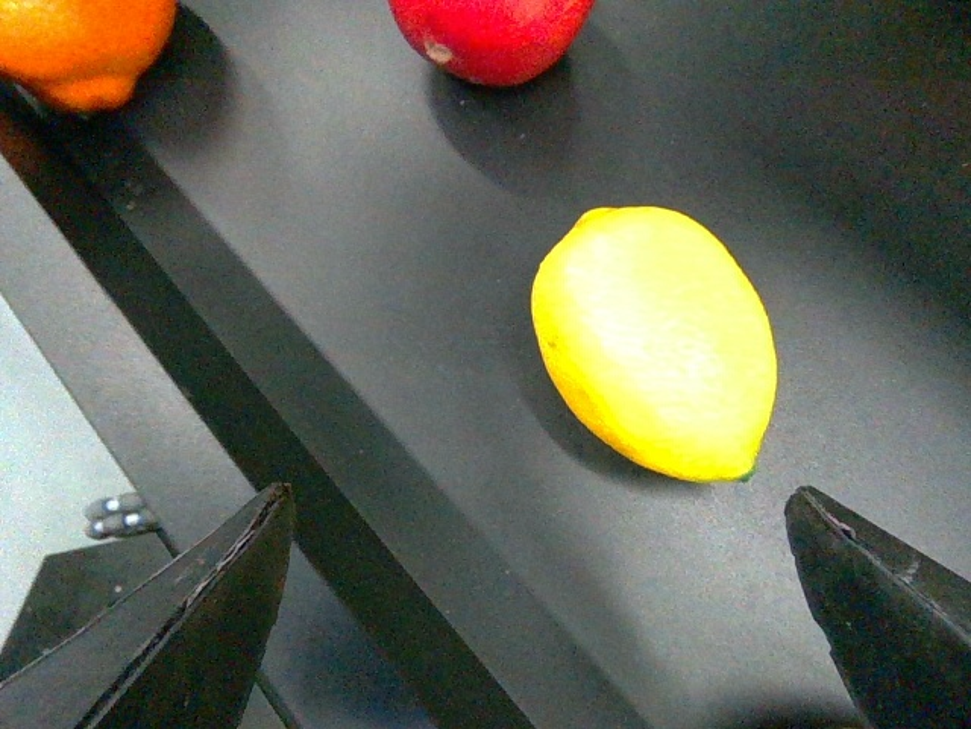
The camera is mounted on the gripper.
**Question:** Estimate the lemon's real width, not how big it looks in the image. [cm] Number only.
**Answer:** 6.3

